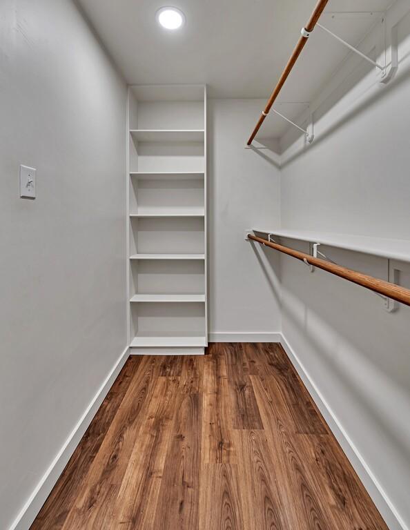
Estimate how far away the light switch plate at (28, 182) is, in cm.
107.8
